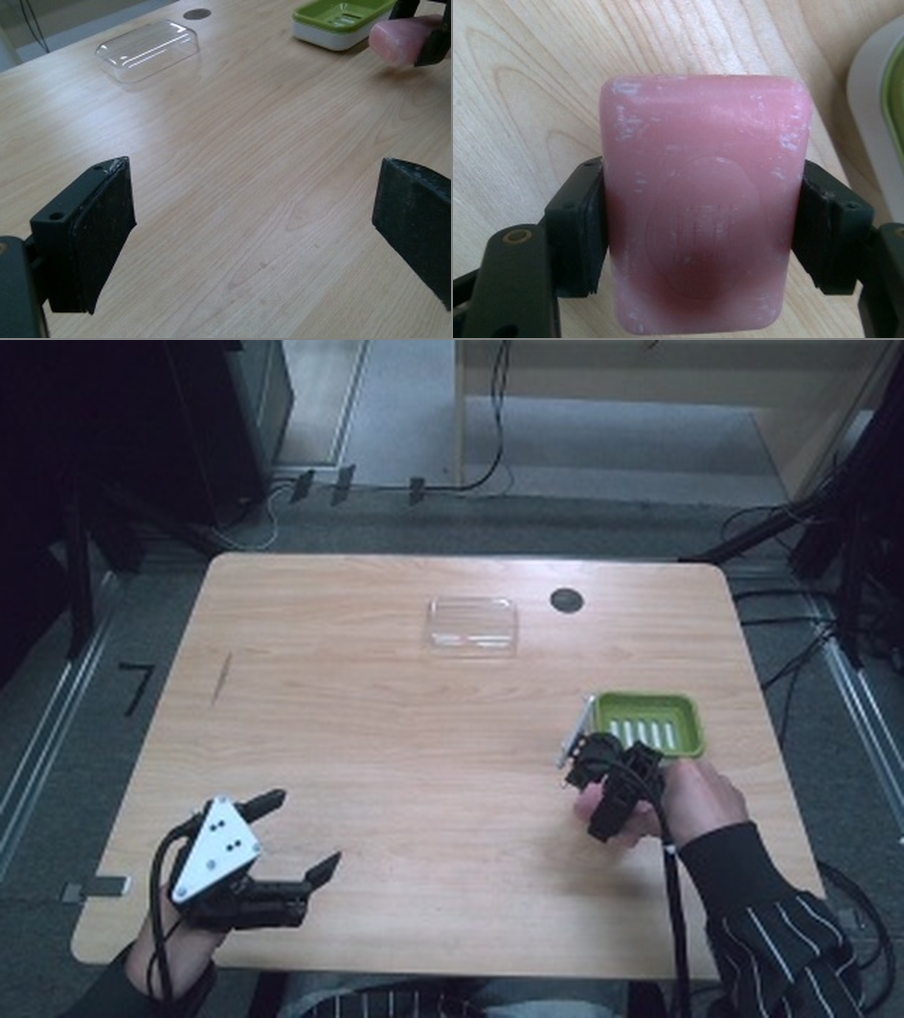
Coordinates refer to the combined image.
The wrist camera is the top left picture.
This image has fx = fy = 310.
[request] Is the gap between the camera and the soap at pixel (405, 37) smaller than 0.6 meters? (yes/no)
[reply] yes
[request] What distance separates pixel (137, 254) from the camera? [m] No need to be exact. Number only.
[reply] 0.23
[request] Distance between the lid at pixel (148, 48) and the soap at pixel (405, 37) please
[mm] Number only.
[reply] 309
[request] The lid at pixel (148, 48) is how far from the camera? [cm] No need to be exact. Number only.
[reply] 42
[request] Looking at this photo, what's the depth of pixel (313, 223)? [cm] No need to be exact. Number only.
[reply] 24
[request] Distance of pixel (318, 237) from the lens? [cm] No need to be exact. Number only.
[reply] 23
